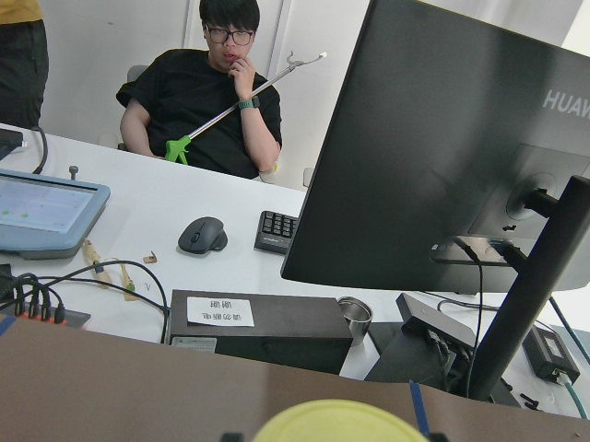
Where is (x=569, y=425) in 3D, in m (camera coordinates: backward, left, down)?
(-0.446, -0.287, 0.217)

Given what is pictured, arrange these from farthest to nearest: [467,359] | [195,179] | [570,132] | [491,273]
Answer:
[195,179]
[467,359]
[491,273]
[570,132]

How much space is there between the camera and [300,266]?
1.622 ft

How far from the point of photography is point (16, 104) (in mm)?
1303

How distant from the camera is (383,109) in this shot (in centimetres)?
40.1

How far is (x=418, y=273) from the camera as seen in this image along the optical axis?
0.536 meters

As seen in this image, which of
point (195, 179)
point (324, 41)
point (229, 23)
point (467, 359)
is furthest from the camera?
point (324, 41)

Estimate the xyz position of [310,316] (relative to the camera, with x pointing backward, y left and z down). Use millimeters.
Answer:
(-561, -19, 127)

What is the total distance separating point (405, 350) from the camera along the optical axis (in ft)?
1.920

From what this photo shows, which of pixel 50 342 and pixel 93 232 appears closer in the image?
pixel 50 342

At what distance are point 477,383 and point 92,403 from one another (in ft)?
1.433

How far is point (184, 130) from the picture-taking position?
1374 mm

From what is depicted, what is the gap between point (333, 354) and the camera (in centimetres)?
54.7

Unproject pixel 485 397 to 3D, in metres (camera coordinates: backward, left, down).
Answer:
(-0.538, -0.239, 0.225)

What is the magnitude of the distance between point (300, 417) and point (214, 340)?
0.335 meters

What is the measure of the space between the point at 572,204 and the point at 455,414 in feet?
0.805

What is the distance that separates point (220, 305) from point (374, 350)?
24.7 centimetres

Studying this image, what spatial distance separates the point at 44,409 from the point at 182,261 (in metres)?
0.389

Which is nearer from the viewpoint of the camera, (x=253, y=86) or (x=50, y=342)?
(x=50, y=342)

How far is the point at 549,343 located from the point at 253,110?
1050mm

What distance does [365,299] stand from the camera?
28.99 inches

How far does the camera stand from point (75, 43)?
2045mm

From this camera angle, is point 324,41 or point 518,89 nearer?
point 518,89
